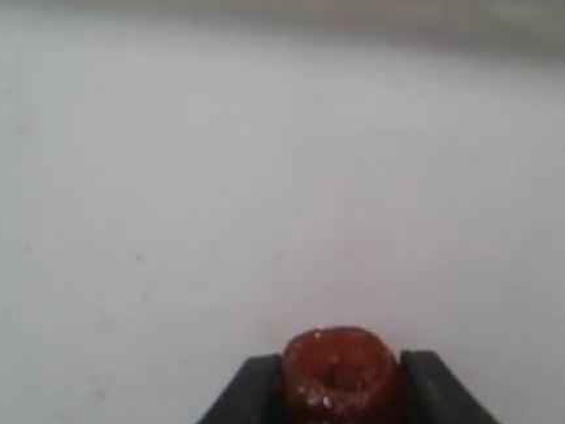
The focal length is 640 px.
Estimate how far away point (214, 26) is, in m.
0.119
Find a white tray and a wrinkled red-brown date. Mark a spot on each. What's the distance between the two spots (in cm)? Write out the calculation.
White tray: pixel (191, 159), depth ~ 12.3 cm
Wrinkled red-brown date: pixel (340, 373), depth ~ 10.7 cm
Difference across the image ~ 4.7 cm
Depth difference = 12.3 - 10.7 = 1.6 cm
Straight-line distance = sqrt(difference across the image**2 + depth difference**2) = sqrt(4.7**2 + 1.6**2) = 5.0 cm
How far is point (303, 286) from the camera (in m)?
0.124
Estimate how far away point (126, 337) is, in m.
0.129
